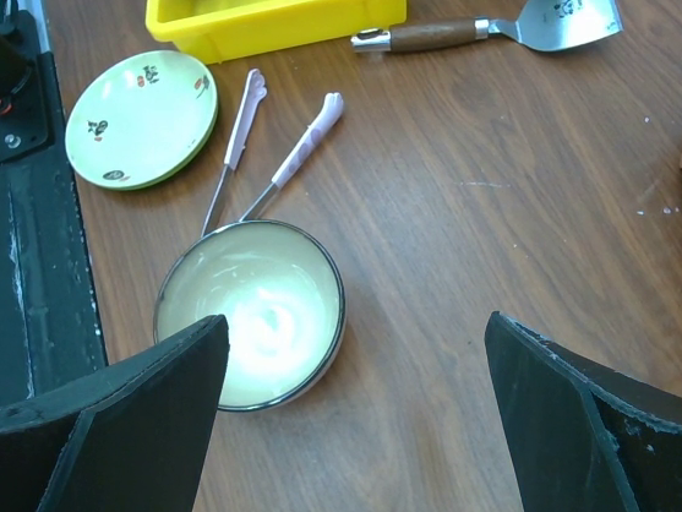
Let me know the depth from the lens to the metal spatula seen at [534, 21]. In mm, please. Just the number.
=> 429
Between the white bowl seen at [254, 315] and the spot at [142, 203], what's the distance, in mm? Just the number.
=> 163
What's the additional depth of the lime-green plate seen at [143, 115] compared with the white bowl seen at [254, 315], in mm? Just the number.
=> 103
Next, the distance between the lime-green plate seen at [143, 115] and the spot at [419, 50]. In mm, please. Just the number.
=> 271
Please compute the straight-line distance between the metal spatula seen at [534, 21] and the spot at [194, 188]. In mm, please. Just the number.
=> 342
